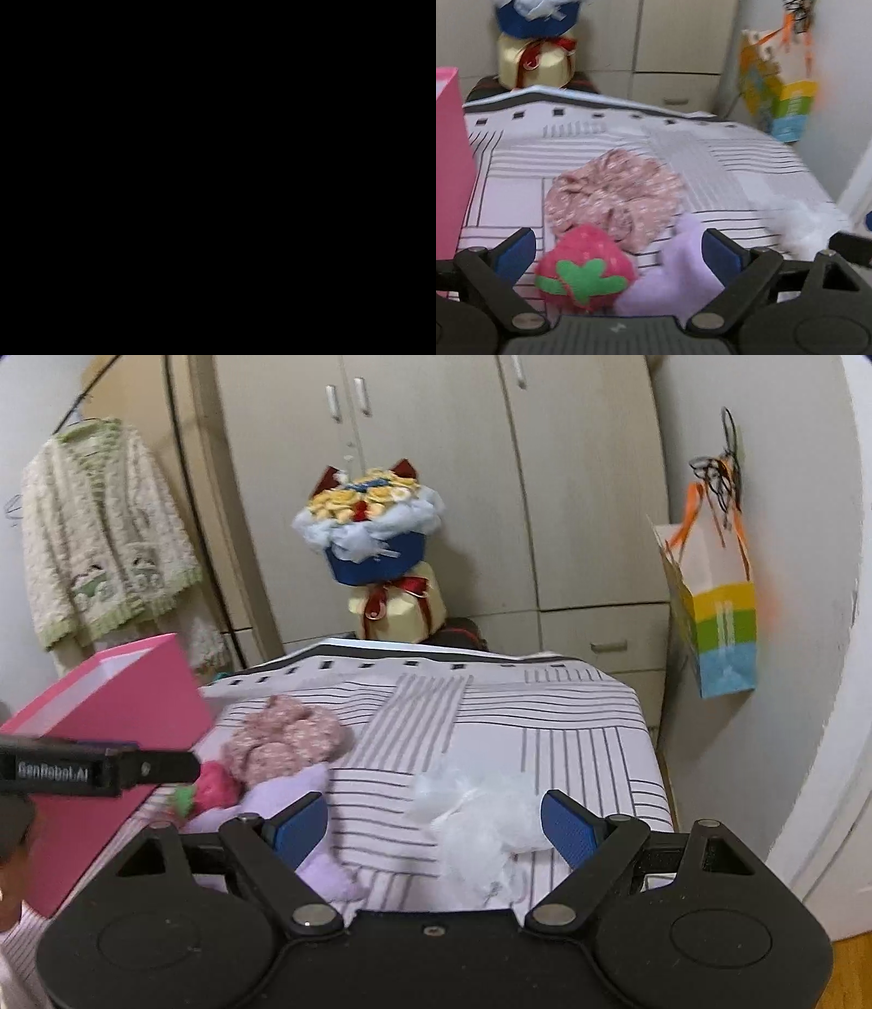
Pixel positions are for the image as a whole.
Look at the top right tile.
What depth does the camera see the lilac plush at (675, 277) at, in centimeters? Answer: 19.2 cm
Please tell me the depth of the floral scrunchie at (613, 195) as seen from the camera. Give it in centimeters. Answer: 23.1 cm
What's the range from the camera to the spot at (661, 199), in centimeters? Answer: 24.8 cm
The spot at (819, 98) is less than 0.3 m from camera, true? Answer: No
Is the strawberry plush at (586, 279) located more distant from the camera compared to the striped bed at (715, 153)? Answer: No
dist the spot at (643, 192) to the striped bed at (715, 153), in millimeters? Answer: 157 mm
